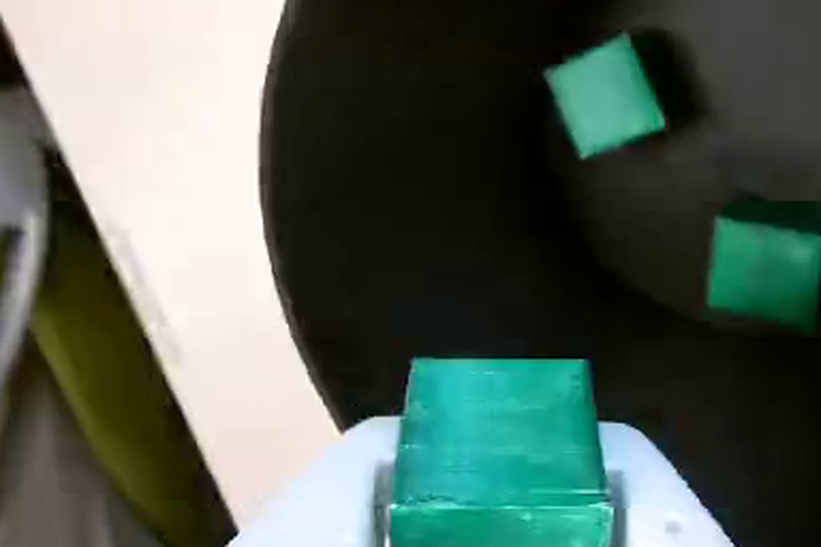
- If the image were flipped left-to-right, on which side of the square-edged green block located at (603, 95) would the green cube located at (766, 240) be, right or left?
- Left
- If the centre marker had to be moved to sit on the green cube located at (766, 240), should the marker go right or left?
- Right
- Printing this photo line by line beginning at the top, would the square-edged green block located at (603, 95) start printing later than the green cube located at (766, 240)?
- No
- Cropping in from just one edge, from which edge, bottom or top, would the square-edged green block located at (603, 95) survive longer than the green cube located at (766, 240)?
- Bottom
